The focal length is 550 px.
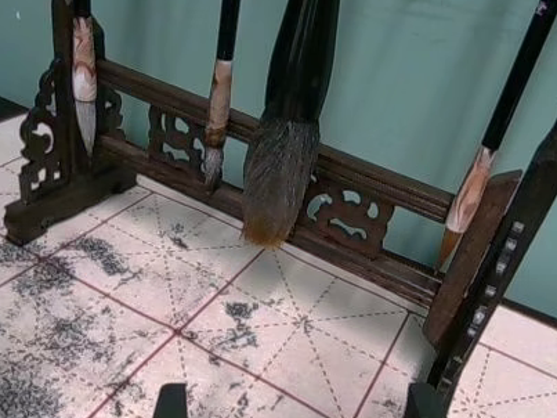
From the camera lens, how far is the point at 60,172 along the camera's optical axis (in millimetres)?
330

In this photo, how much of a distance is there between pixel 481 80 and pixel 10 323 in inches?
11.21

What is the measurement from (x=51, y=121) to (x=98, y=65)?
0.045 metres

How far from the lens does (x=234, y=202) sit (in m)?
0.284

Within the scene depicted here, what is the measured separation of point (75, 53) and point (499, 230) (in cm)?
21.6

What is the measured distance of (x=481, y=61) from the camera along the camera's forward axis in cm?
30.7

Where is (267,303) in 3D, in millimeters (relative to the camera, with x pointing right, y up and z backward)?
(-6, -54, -310)

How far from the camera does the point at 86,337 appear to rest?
270mm

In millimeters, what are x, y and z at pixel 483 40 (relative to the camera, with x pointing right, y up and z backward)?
(112, 92, -302)

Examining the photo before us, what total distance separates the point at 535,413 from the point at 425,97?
0.184 metres

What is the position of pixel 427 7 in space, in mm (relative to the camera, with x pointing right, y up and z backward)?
(83, 112, -307)

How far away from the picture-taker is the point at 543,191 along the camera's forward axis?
0.674 ft

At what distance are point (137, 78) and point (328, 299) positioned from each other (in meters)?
0.163

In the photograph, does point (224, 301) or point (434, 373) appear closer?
point (434, 373)

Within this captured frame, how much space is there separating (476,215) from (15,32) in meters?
0.396

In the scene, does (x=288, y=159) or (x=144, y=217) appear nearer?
(x=288, y=159)

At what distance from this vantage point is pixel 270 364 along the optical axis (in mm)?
272

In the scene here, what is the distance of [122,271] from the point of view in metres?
0.313

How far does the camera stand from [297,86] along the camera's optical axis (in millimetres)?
217

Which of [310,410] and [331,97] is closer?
[310,410]

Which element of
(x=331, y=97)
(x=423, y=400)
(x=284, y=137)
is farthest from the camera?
(x=331, y=97)

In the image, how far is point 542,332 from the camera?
32.4 cm

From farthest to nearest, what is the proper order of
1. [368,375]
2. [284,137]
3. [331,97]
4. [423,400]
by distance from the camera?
[331,97], [368,375], [284,137], [423,400]
